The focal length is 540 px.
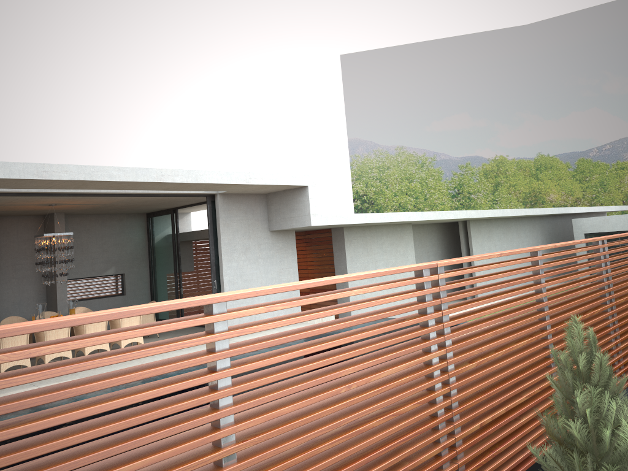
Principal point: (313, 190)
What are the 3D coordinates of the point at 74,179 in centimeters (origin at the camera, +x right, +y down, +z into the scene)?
(-382, -17, 865)

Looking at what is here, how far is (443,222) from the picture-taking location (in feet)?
70.9

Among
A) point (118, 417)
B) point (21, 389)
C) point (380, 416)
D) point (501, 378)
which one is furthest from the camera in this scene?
point (21, 389)

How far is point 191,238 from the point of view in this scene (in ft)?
51.7

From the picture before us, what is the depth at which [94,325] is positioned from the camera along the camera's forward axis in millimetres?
10782

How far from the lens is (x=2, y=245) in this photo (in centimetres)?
1346

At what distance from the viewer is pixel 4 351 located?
6.39 ft

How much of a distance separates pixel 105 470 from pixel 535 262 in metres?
4.23

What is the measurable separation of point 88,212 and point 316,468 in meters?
13.1

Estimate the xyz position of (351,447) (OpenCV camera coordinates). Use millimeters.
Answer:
(208, 1441, 3034)

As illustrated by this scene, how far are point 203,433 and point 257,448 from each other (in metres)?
0.37

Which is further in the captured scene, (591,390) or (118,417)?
(591,390)

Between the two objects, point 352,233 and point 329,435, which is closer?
point 329,435

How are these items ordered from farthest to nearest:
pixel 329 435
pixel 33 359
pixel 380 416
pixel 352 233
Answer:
1. pixel 352 233
2. pixel 33 359
3. pixel 380 416
4. pixel 329 435

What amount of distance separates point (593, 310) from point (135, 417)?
538 cm

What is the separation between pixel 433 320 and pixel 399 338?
0.45 metres

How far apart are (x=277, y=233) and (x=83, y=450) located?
11392mm

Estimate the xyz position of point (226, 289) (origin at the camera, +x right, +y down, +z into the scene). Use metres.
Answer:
(-1.97, 2.23, 12.21)

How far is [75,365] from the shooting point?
2.04m

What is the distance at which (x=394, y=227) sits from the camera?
55.3 ft

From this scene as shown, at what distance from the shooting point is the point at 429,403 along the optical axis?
12.2 ft

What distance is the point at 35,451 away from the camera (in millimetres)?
1911
